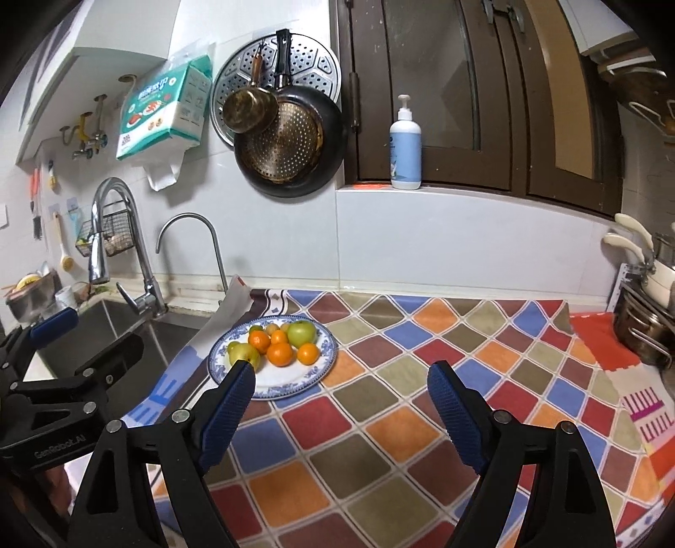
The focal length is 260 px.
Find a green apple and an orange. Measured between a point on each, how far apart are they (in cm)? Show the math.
Green apple: pixel (301, 331), depth ≈ 41.9 cm
Orange: pixel (279, 354), depth ≈ 38.3 cm
Difference in the image plane ≈ 4.1 cm
Depth difference = 41.9 - 38.3 = 3.6 cm
Distance = sqrt(difference in the image plane^2 + depth difference^2) = sqrt(4.1^2 + 3.6^2) = 5.5 cm
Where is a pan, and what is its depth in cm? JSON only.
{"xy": [294, 157], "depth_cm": 41.3}
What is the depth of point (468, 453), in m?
0.07
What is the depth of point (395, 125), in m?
0.41
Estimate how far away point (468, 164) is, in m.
0.45
